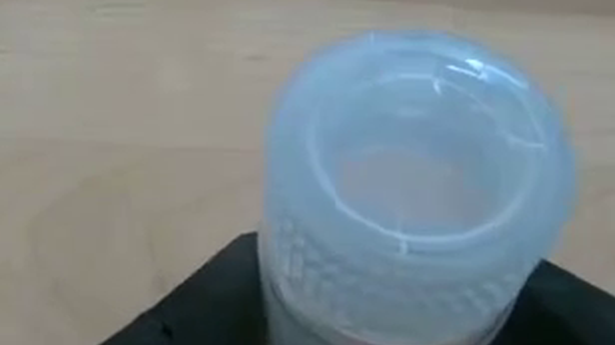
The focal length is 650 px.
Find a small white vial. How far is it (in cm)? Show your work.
Pixel: (414, 224)
Endpoints: (263, 222), (549, 248)
Span in pixels = √((549 - 263)² + (248 - 222)²) = 287 px
True span ≈ 3.4 cm
Distance from the camera = focal length × true span / span in pixels = 650 × 3.4 / 287 = 7.7 cm
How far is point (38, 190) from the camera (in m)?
0.128
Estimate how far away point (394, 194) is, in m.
0.075
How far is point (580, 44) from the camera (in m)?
0.163
